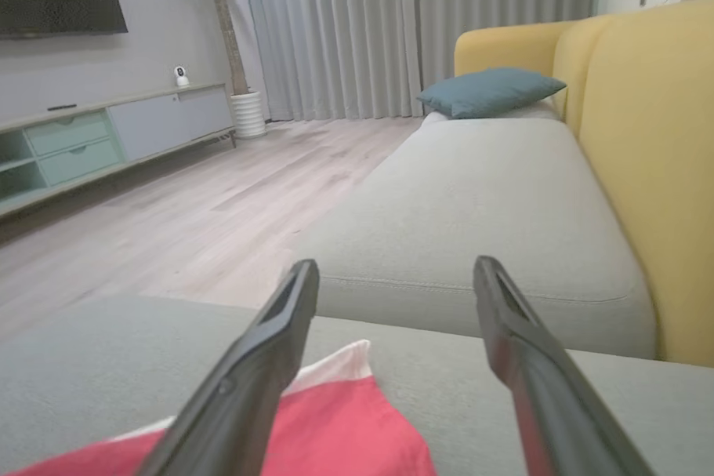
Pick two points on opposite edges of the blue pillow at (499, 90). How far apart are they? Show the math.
Real size ~ 50.8 cm
Edges: (428, 106), (554, 78)
Size in pixels = sqrt((554 - 428)**2 + (106 - 78)**2) = 129 px
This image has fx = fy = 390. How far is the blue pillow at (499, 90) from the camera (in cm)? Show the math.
Depth = focal length * real size / size in pixels = 390 * 50.8 / 129 = 153.6 cm
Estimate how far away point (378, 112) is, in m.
3.766
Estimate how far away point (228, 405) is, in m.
0.066
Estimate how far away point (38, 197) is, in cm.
177.0
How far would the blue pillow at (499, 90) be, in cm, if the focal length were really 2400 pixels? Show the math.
Depth = focal length * real size / size in pixels = 2400 * 50.8 / 129 = 945.1 cm
